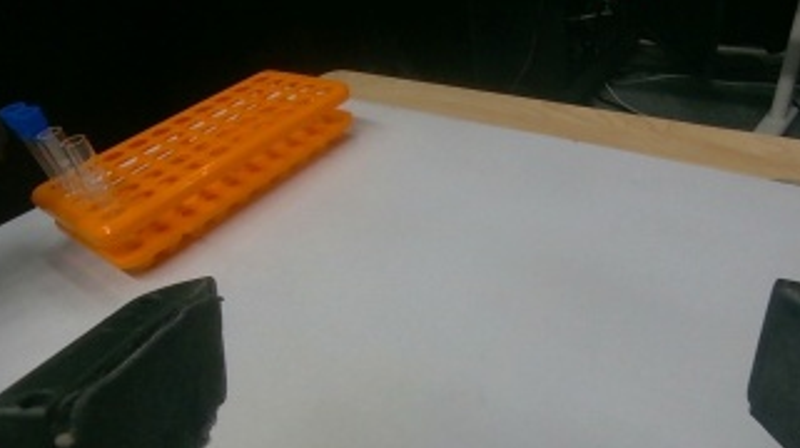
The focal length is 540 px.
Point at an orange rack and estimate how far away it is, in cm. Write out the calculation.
Position in the image: (190, 170)
Edge pixels: (75, 237), (345, 92)
Span in the image = √((345 − 75)² + (237 − 92)²) = 306 px
Actual span ≈ 23.8 cm
Depth = focal length × actual span ÷ span in the image = 540 × 23.8 ÷ 306 = 42.0 cm
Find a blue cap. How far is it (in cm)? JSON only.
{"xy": [21, 115], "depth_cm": 34.5}
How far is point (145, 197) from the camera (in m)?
0.382
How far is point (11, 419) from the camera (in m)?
0.054
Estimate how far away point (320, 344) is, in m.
0.308
